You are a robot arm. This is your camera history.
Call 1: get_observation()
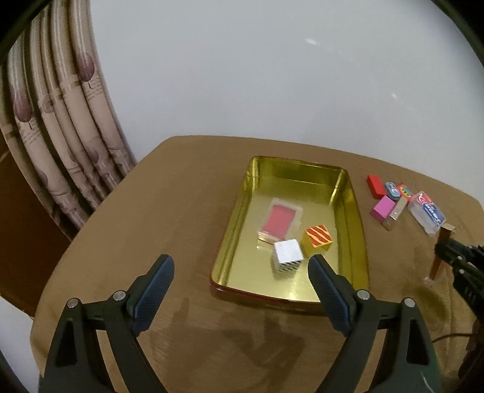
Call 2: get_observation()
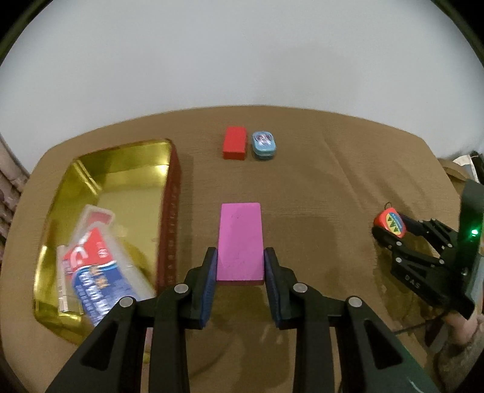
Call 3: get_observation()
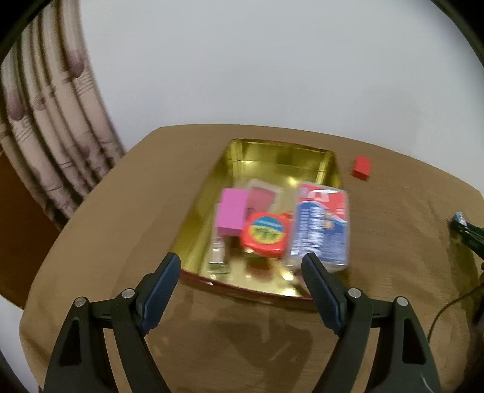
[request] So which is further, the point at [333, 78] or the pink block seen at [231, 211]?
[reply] point at [333, 78]
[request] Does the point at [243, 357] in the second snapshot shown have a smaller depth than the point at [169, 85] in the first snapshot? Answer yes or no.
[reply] Yes
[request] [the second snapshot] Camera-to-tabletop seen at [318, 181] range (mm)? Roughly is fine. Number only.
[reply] 228
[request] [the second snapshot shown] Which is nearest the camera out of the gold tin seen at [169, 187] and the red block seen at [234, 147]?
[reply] gold tin
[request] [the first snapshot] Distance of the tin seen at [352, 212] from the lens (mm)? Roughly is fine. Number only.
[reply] 246
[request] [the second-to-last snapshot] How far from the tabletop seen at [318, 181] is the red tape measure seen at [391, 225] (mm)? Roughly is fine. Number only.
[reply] 115
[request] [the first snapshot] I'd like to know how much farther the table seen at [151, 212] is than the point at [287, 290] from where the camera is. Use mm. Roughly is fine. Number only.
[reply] 113
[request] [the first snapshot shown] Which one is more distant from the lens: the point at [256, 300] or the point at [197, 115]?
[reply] point at [197, 115]
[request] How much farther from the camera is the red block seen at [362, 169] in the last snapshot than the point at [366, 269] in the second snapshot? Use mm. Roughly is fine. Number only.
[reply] 146
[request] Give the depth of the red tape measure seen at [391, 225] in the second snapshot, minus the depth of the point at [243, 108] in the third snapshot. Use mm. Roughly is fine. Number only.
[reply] -291
